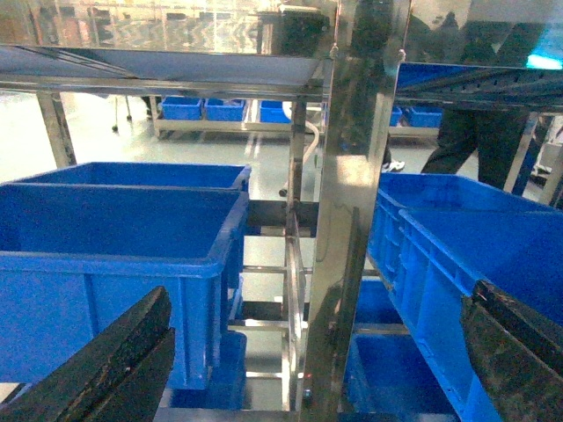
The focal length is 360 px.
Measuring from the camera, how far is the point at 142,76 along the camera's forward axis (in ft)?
1.47

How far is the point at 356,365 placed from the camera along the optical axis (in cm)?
82.4

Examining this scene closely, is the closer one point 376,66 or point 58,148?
point 376,66

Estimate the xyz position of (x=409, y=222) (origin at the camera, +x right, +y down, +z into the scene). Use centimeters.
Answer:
(19.1, 0.6, 57.1)

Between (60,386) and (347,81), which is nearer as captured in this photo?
(60,386)

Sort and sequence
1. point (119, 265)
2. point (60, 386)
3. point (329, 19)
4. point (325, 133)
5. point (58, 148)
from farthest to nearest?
point (58, 148) > point (119, 265) > point (325, 133) > point (329, 19) > point (60, 386)

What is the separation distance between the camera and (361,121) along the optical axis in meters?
0.21

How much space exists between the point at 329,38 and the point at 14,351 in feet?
1.54

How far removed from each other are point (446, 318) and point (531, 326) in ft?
1.33

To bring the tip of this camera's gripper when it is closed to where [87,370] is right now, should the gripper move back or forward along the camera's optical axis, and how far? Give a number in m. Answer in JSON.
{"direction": "back", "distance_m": 0.030}

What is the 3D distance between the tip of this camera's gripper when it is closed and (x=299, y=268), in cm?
68.0

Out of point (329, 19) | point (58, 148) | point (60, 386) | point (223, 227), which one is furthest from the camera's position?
point (58, 148)

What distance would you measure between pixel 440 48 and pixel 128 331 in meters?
0.20

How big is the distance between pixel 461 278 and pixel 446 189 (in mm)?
752

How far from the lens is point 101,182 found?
1023mm

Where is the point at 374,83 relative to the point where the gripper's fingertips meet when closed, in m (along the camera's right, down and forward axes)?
(0.039, -0.099, 0.100)

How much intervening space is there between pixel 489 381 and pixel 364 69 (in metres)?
0.16

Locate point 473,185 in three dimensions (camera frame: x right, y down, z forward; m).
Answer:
(0.509, -0.095, 0.984)

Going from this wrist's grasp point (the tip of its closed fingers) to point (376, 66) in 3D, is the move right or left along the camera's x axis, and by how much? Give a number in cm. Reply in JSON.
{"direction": "right", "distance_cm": 3.9}

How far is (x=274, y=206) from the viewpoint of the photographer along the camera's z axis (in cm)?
109.1

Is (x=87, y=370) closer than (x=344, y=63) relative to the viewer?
Yes

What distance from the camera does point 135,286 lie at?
374 millimetres

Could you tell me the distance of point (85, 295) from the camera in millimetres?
373

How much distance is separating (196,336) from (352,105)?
314 millimetres

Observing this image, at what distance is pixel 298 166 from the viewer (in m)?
1.02

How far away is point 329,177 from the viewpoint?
0.23 m

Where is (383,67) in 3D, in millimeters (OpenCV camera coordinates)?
(52, -84, 195)
